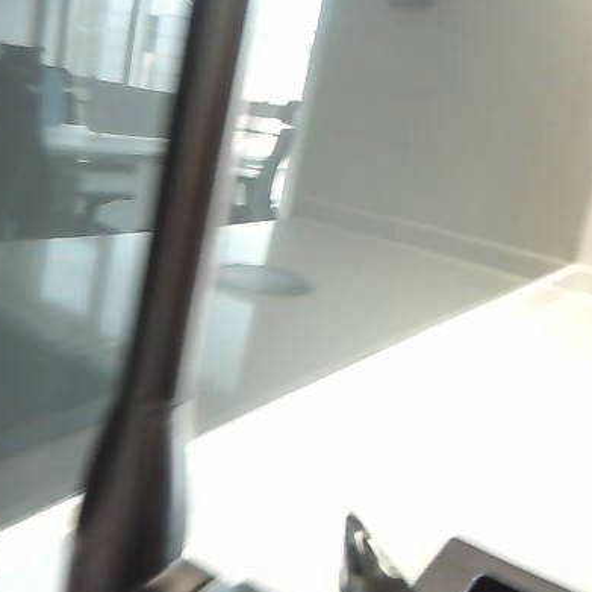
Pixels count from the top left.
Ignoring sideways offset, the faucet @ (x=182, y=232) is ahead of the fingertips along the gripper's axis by 12.1 centimeters.
